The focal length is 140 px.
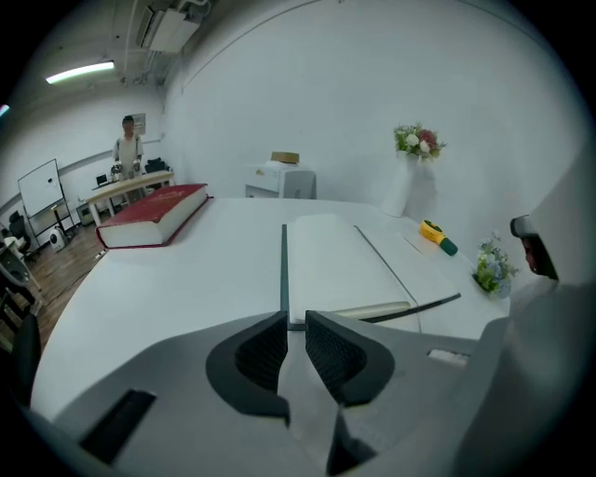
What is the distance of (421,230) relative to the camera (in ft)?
1.168

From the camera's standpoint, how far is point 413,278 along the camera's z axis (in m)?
0.194

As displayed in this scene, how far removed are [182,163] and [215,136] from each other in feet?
4.982

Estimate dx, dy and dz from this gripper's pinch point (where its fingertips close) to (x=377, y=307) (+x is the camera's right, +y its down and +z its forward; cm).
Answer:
(8.5, 2.6, 3.1)

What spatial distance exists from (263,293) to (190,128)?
2724mm

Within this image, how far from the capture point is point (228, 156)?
3.934ft

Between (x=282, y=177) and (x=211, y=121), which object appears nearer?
(x=282, y=177)

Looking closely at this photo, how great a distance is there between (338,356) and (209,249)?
0.231 m

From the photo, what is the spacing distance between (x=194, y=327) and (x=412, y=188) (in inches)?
33.37

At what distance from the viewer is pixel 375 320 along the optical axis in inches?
5.59

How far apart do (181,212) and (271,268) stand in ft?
0.814

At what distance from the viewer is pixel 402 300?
14.0 cm

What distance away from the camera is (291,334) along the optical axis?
130 mm

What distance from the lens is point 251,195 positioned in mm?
741

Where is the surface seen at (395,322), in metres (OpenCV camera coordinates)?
(0.117, 0.099, 0.134)

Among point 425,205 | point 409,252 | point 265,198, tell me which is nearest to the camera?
point 409,252

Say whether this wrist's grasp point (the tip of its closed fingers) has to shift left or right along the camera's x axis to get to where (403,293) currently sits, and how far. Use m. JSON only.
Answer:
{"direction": "right", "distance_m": 0.138}

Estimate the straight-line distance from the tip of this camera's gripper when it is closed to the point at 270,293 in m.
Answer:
0.065

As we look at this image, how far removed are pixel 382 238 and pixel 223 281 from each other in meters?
0.324

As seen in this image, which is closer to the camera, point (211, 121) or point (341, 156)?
point (341, 156)

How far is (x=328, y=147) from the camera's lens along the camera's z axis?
69.4 centimetres

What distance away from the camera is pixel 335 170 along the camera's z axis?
725 millimetres

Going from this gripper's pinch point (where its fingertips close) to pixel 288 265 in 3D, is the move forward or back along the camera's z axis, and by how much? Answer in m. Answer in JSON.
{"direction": "forward", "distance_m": 0.091}

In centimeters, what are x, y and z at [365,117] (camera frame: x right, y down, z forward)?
(33.7, -60.3, 52.5)

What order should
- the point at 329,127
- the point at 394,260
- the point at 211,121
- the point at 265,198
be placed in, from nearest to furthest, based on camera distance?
1. the point at 394,260
2. the point at 265,198
3. the point at 329,127
4. the point at 211,121

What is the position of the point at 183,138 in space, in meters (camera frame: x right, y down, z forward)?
(-1.960, -1.763, 1.728)

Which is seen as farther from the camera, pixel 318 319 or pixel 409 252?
pixel 409 252
